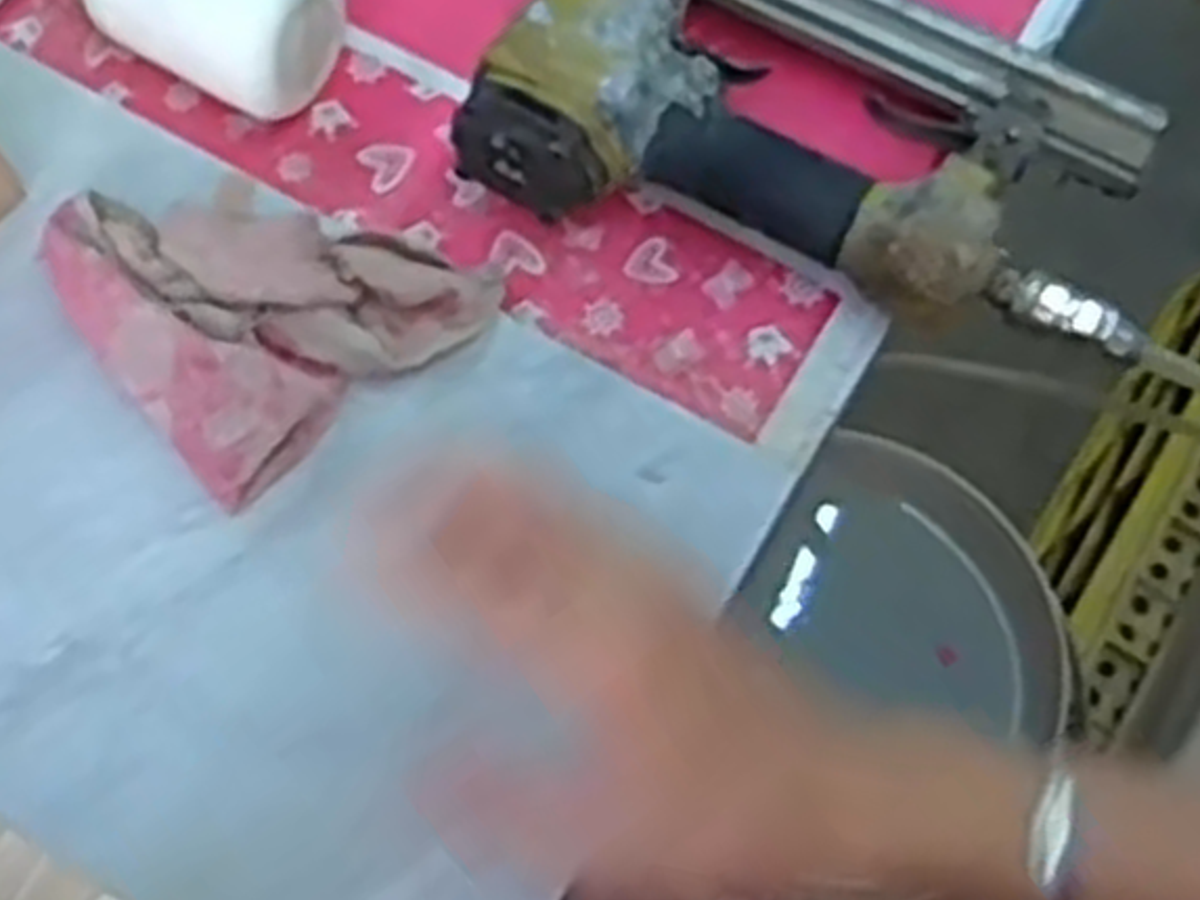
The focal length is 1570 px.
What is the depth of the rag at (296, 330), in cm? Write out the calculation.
Opposite edges: (54, 289), (503, 289)
Real size: about 16.4 cm
Apparent size = 503 - 54 = 449 px
Distance = focal length * real size / apparent size = 1570 * 16.4 / 449 = 57.3 cm
